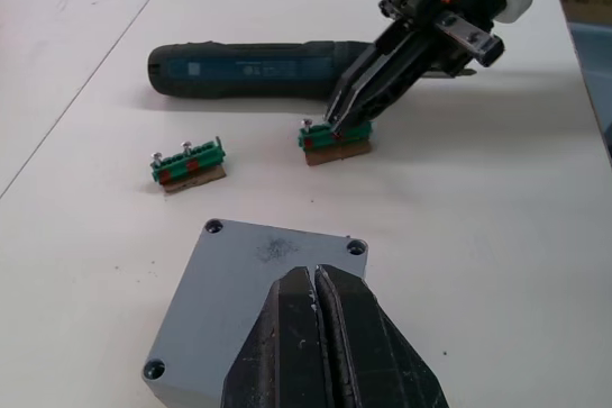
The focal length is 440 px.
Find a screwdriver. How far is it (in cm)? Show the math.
Location: (210, 70)
Endpoints: (258, 44), (258, 96)
Span in pixels = 96 - 44 = 52 px
Real span ≈ 3.5 cm
Depth = focal length × real span / span in pixels = 440 × 3.5 / 52 = 29.6 cm
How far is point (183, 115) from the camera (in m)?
0.33
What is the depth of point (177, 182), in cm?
28.6
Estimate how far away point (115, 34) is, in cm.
41.9
